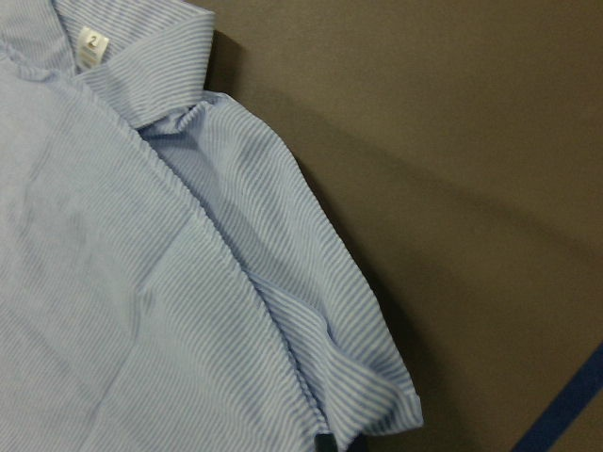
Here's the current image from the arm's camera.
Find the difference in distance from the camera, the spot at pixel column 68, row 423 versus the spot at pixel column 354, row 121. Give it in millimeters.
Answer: 44 millimetres
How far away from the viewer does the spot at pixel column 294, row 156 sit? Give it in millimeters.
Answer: 217 millimetres
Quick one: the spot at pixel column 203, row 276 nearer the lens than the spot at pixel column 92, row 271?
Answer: yes
